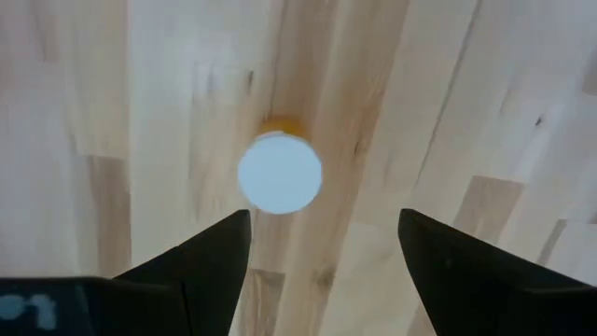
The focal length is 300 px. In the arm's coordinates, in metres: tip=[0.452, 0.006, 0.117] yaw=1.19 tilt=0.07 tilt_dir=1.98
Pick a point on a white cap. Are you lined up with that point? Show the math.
White cap: at (281, 162)
Spot straight below the gripper: (315, 176)
Offset right in the image ≈ -0.017 m
Offset up in the image ≈ 0.008 m
Image right, in the arm's axes = (cos(yaw), sin(yaw)) = (cos(1.19), sin(1.19)) = (0.372, 0.928)
Image up, in the arm's axes = (-sin(yaw), cos(yaw)) = (-0.928, 0.372)
Move = offset right * image right + offset up * image up = -0.017 * (0.372, 0.928) + 0.008 * (-0.928, 0.372) = (-0.014, -0.013) m
Goal = tip + move = (0.452, 0.006) + (-0.014, -0.013) = (0.438, -0.007) m
Distance to move = sqrt((-0.014)^2 + (-0.013)^2) = 0.019 m
Lined up (within 0.02 m)? 0.019 < 0.02, so yes
